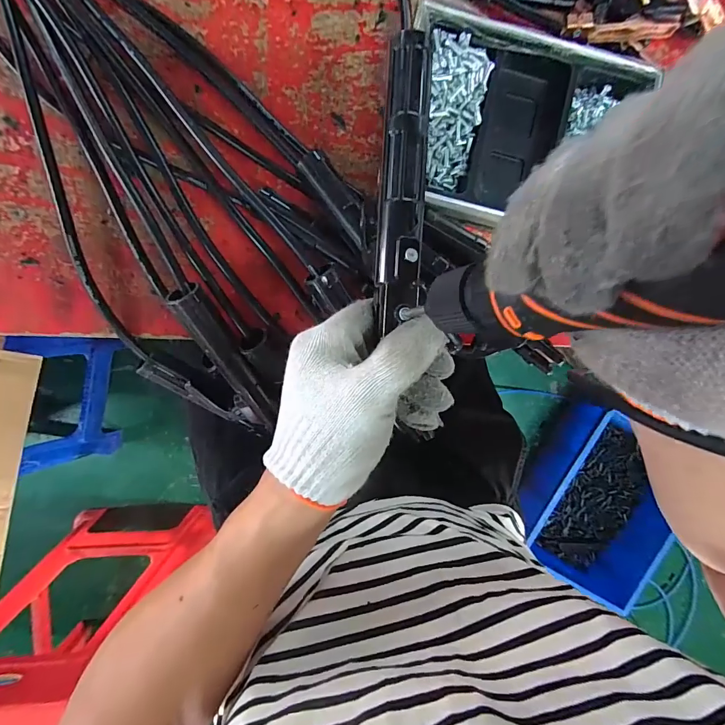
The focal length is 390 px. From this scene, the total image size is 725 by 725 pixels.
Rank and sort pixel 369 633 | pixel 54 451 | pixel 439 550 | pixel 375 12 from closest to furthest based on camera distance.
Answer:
pixel 369 633, pixel 439 550, pixel 375 12, pixel 54 451

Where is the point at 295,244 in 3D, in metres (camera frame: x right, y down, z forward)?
(-0.057, -0.102, 0.336)

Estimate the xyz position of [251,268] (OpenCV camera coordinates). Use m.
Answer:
(-0.104, -0.088, 0.368)

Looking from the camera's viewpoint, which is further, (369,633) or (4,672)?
(4,672)

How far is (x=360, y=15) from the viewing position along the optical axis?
0.348 m

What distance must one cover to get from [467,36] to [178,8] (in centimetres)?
24.8

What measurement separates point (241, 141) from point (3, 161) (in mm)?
203

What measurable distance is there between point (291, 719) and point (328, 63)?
1.594 feet

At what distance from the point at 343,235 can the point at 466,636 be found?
1.011ft

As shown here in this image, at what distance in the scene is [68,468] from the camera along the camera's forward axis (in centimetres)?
107.9

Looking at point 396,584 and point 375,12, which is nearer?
point 396,584

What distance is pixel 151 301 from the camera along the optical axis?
0.354m

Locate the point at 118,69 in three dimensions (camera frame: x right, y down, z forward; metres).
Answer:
(-0.197, -0.236, 0.316)

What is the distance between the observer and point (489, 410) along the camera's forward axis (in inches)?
19.18

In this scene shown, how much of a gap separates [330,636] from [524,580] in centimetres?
14.8

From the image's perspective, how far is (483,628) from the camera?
0.268 m

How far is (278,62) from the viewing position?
34.7cm

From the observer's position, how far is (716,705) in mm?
191

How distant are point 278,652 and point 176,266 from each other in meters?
0.293

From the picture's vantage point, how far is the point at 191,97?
34.0cm

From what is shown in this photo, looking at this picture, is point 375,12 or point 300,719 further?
point 375,12

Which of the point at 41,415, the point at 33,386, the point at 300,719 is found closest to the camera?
the point at 300,719

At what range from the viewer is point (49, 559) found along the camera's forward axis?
2.962 ft
